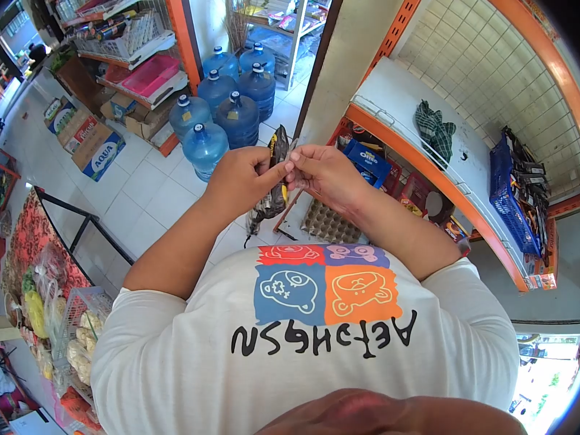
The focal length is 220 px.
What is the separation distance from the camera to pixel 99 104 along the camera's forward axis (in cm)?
125.6

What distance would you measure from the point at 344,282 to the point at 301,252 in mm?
74

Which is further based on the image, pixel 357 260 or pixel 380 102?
pixel 380 102

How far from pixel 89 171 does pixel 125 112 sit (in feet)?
1.937

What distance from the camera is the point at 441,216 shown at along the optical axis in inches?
30.95

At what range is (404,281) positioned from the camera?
21.9cm

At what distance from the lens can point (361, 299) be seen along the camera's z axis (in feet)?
0.676

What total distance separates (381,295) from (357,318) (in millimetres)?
38

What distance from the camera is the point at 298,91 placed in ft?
6.140

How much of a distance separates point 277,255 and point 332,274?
72 mm

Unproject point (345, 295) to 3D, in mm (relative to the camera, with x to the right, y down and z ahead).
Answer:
(58, 80, 215)

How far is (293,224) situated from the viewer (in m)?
1.336

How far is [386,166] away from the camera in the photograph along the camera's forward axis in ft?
2.437

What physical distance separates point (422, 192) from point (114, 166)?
7.260 ft

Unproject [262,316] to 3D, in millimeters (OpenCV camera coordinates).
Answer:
(-25, 93, 194)

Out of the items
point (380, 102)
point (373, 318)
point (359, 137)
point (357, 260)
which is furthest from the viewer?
point (359, 137)

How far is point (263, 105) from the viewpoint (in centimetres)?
153.2

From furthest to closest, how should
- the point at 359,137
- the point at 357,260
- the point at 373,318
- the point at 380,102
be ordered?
the point at 359,137 > the point at 380,102 > the point at 357,260 > the point at 373,318

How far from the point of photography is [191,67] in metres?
1.079

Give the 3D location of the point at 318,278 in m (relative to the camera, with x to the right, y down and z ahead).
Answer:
(0.032, 0.066, 0.233)

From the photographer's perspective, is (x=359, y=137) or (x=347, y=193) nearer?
(x=347, y=193)

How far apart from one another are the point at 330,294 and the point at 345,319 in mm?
34
